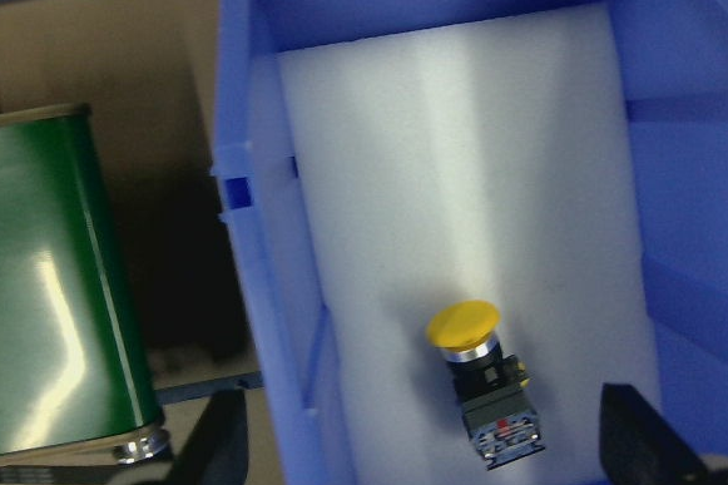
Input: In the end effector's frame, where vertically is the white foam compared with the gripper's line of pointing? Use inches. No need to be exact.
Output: up 2 in
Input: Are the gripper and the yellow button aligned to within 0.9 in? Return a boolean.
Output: false
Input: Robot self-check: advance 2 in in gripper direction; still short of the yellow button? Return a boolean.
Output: true
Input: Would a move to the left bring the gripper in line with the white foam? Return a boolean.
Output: false
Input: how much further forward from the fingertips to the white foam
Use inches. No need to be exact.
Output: about 6 in
